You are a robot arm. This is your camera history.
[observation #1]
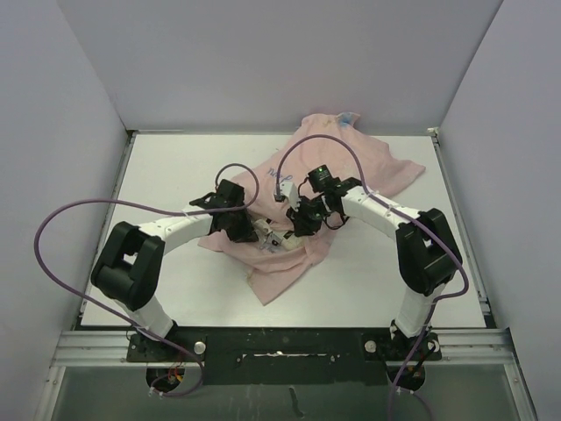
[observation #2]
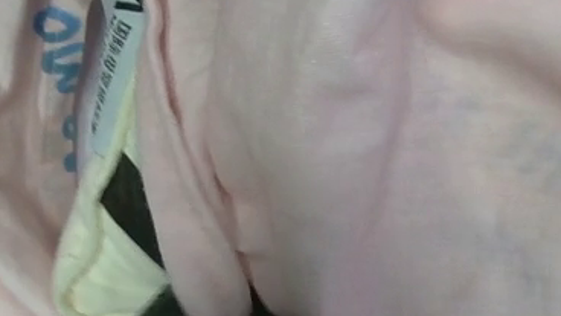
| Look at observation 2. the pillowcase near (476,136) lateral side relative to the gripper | right |
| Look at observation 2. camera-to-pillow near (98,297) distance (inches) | 6.1 |
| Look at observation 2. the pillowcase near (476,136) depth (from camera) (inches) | 5.1 |
